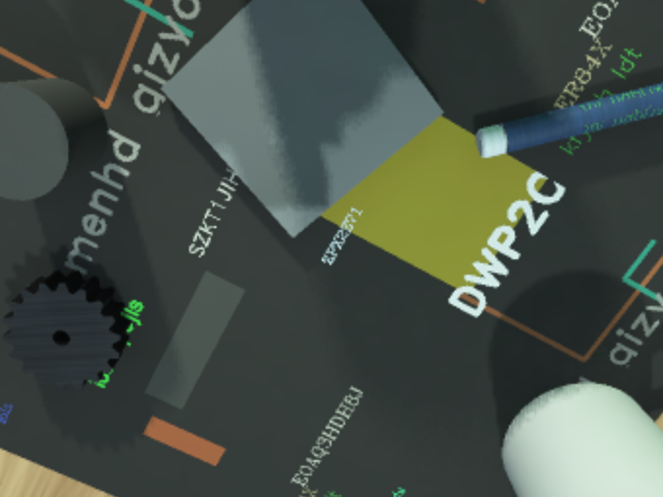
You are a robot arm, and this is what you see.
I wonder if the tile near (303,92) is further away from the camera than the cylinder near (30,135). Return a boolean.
True
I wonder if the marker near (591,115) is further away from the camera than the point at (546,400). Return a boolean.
False
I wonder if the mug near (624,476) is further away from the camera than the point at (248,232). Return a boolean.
False
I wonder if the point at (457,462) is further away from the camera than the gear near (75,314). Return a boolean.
True
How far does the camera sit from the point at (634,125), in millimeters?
262mm
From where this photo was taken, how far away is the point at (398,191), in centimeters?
26.7cm
